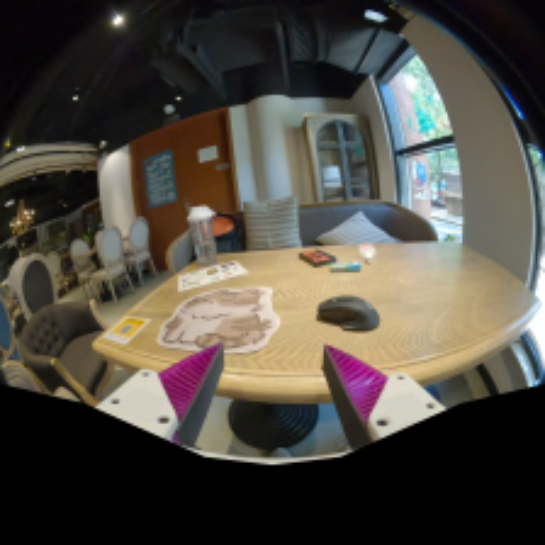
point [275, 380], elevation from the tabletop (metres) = 0.000
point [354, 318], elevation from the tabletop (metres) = 0.017
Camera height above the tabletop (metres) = 0.229
